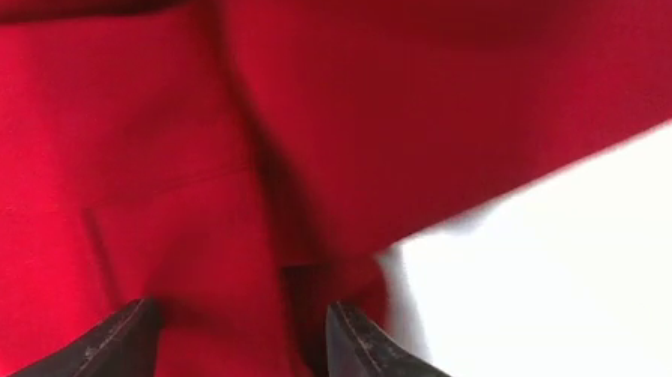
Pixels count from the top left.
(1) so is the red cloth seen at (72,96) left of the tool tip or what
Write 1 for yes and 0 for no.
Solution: 1
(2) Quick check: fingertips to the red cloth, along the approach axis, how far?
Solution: 33 mm
